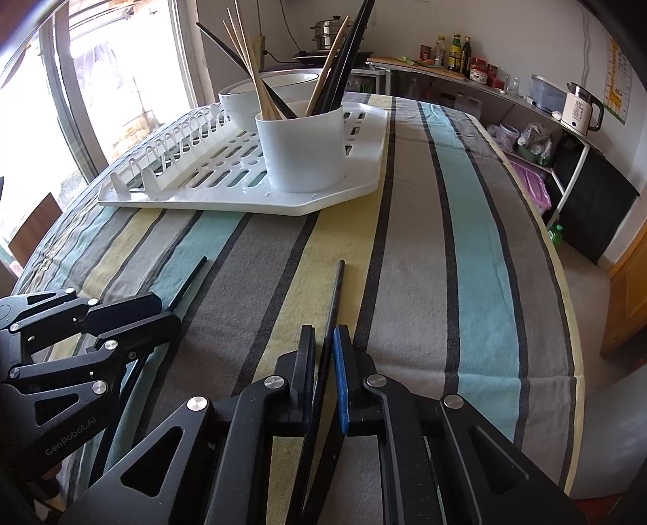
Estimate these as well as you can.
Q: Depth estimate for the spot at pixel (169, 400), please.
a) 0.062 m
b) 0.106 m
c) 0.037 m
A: b)
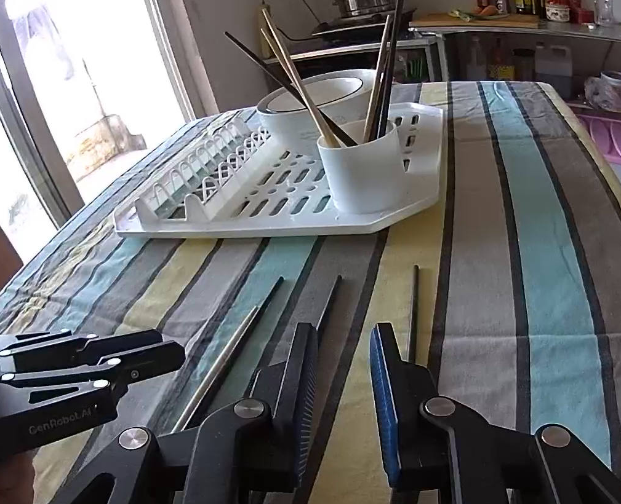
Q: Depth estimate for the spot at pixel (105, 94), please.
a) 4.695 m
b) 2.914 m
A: b)
